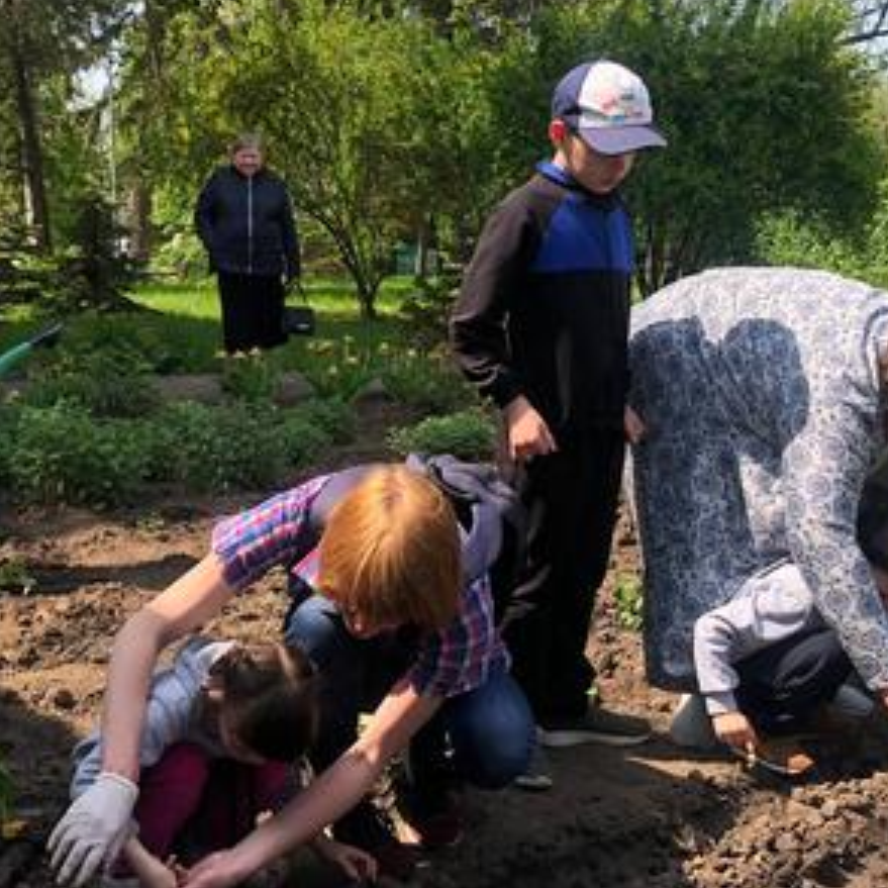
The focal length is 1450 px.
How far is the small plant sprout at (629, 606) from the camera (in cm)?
471.5
